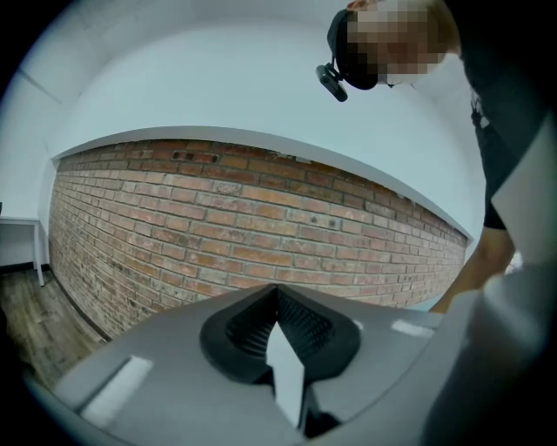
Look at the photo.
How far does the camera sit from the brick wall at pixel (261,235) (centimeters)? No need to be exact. 47 centimeters
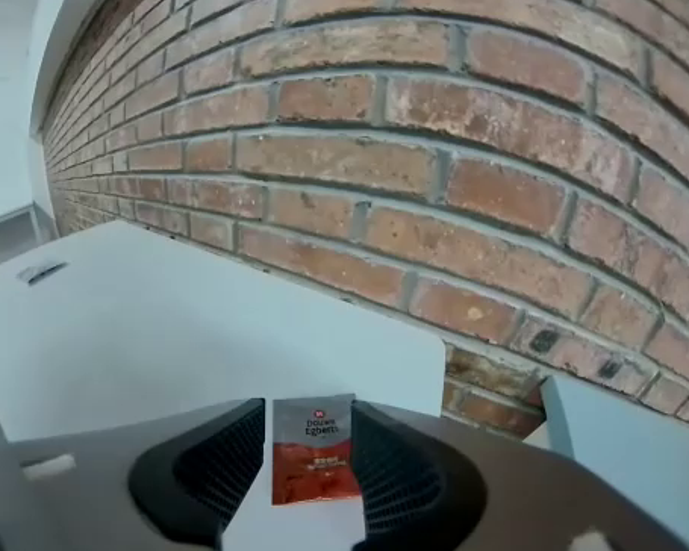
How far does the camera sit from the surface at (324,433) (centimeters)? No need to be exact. 12 centimeters
